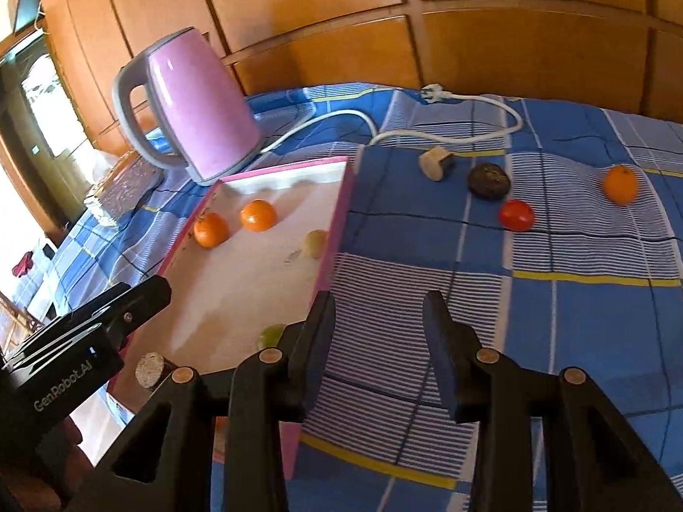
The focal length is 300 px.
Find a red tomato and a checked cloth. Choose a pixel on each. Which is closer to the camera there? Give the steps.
Red tomato: at (517, 215), depth: about 23.0 cm
Checked cloth: at (605, 317), depth: about 16.0 cm
Compare the depths: 16.0 < 23.0
Answer: checked cloth
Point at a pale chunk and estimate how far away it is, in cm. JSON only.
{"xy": [436, 165], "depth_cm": 29.3}
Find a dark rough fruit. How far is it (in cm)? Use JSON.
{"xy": [488, 180], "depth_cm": 26.4}
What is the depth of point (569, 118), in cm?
33.1
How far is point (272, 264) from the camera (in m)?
0.262
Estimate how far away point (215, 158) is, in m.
0.396
